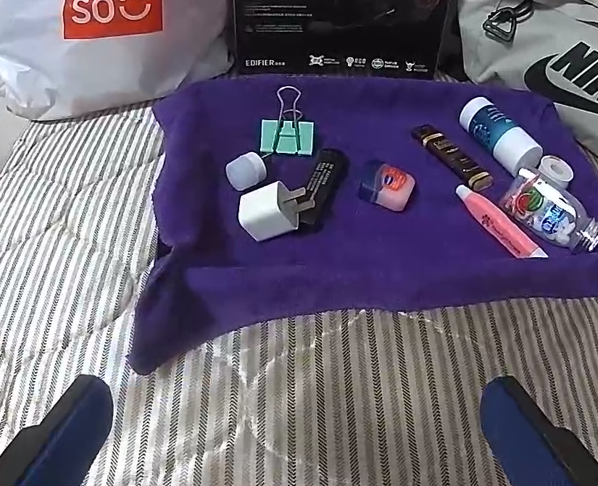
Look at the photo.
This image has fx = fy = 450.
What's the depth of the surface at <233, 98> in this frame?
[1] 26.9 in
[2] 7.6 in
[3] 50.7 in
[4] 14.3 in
[4] 14.3 in
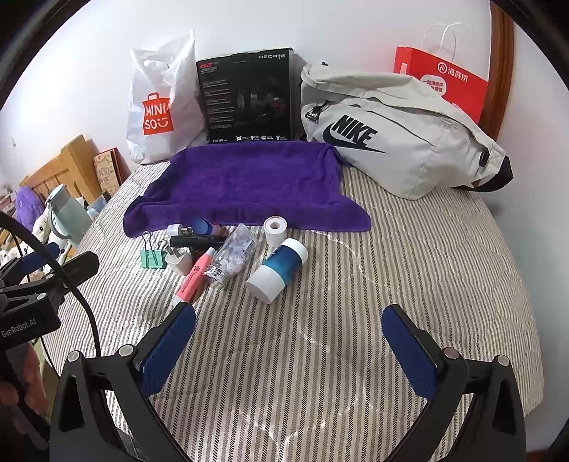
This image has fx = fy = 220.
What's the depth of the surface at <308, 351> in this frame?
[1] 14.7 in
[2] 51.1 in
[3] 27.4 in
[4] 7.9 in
[4] 7.9 in
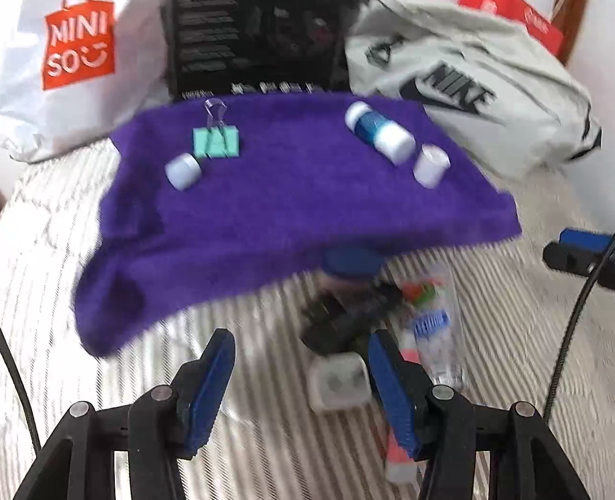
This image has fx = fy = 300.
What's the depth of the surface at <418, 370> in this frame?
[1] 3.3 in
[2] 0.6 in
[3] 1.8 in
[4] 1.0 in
[1] 3.3 in
